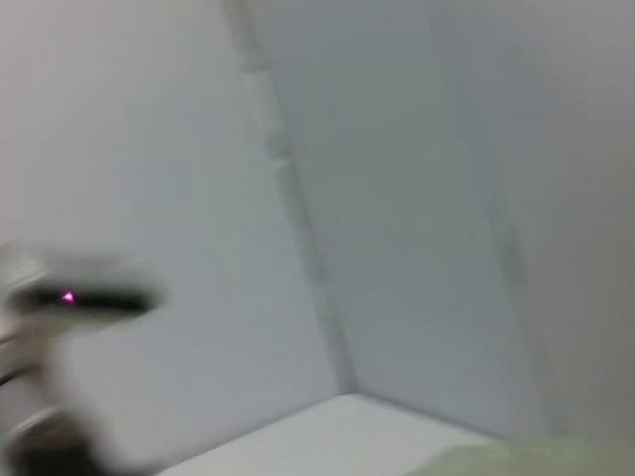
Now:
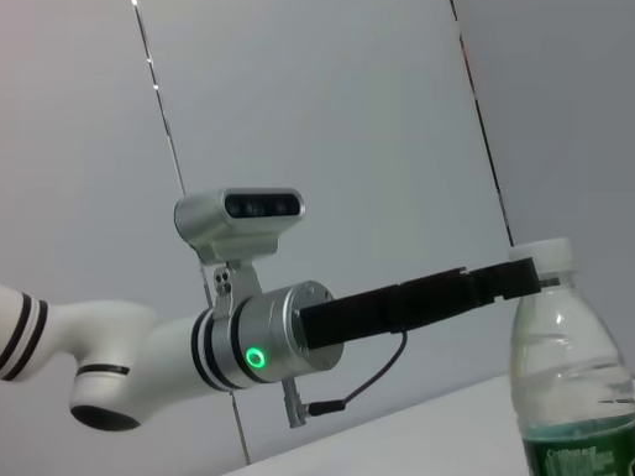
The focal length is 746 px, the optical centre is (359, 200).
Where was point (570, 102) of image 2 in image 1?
[348, 156]
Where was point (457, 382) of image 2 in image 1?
[245, 421]
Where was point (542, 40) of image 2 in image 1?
[323, 93]
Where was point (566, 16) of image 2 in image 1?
[342, 75]
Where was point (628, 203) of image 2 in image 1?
[397, 258]
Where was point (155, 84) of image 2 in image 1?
out of view
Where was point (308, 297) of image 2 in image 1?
[32, 416]
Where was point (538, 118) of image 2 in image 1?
[321, 165]
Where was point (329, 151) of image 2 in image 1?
[108, 193]
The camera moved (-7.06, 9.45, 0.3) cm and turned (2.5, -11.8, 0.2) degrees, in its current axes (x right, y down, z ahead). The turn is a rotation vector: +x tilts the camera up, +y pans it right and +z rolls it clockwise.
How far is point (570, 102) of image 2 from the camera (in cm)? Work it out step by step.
Same point in image 1: (348, 156)
Lens distortion: small
Corrected for the turn = (348, 156) rotated by (-2.5, 11.8, -0.2) degrees = (503, 188)
Shift in y = 188 − 102 = 86 px
Pixels from centre = 188 − 200 = -12 px
Depth = (focal length × move down − pixels from centre × move ahead) / shift = (746 × 9.45 − (-12) × 0.3) / 86 = (7049.7 − (-3.6)) / 86 = 7053.3 / 86 = 82.0 cm
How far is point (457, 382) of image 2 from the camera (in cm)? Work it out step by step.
Same point in image 1: (245, 421)
Lens distortion: small
Corrected for the turn = (245, 421) rotated by (-2.5, 11.8, -0.2) degrees = (400, 455)
Shift in y = 455 − 382 = 73 px
Pixels from centre = 455 − 200 = 255 px
Depth = (focal length × move down − pixels from centre × move ahead) / shift = (746 × 9.45 − 255 × 0.3) / 73 = (7049.7 − 76.5) / 73 = 6973.2 / 73 = 95.5 cm
